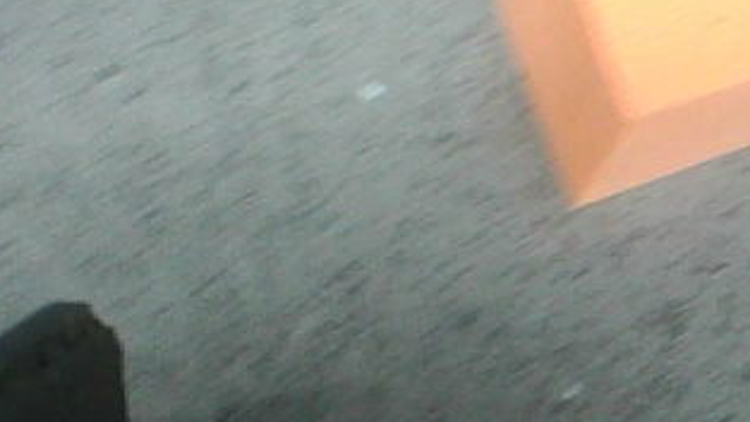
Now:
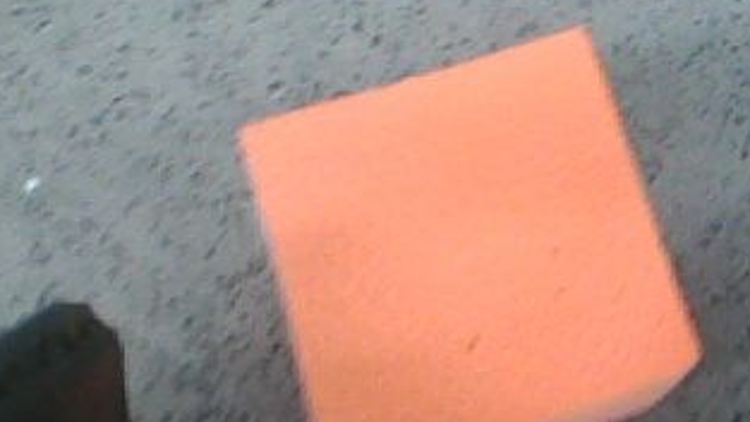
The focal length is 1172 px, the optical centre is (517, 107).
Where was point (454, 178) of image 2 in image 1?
out of view
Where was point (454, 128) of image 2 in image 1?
out of view
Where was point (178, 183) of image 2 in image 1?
out of view
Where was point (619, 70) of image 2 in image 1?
out of view
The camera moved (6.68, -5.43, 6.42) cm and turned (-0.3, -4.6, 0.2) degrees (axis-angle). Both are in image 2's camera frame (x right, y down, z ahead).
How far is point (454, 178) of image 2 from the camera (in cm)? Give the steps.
Match in image 1: out of view, so can't triangulate
Estimated depth: about 18.6 cm
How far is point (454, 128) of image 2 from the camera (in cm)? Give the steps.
Match in image 1: out of view, so can't triangulate
Estimated depth: about 19.0 cm
